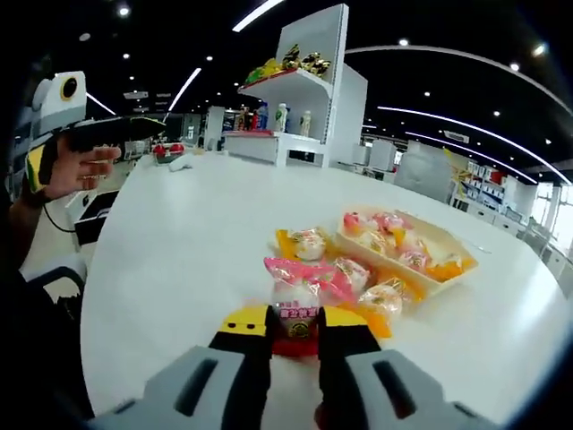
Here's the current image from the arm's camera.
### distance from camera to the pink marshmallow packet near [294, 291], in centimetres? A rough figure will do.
approx. 10 centimetres

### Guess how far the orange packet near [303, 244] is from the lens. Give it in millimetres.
approx. 185 millimetres

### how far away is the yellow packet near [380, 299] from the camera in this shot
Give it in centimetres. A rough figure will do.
approx. 12 centimetres

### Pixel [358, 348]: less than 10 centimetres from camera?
yes

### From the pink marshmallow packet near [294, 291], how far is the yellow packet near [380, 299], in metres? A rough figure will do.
approx. 0.07 metres

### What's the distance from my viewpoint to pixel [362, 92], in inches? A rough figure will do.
approx. 114 inches

